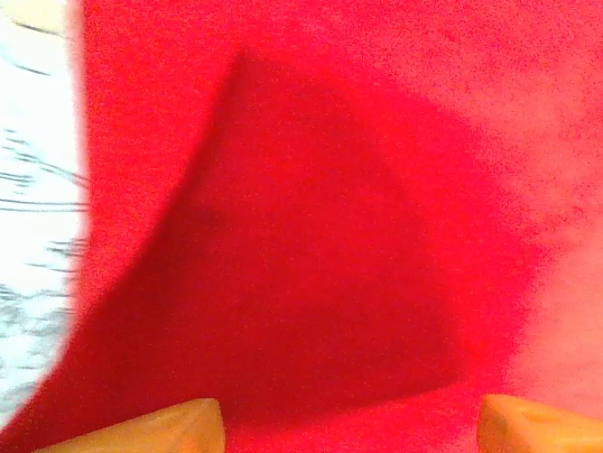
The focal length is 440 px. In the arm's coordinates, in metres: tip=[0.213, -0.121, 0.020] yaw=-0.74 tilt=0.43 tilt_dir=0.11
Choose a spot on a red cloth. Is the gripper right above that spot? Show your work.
Red cloth: pixel (317, 255)
Where the gripper would land: (342, 403)
Gap right in the picture ≈ -0.005 m
Gap up in the picture ≈ 0.035 m
Picture right, in the arm's axes = (cos(yaw), sin(yaw)) = (cos(-0.74), sin(-0.74)) = (0.738, -0.674)
Picture up, in the arm's axes = (-sin(yaw), cos(yaw)) = (0.674, 0.738)
Move = gap right · picture right + gap up · picture up = -0.005 · (0.738, -0.674) + 0.035 · (0.674, 0.738) = (0.020, 0.029) m
Goal = tip + move = (0.213, -0.121) + (0.020, 0.029) = (0.233, -0.092) m
Distance to move = √(0.020² + 0.029²) = 0.035 m
Lined up (within 0.02 m)? 0.035 ≥ 0.02, so no
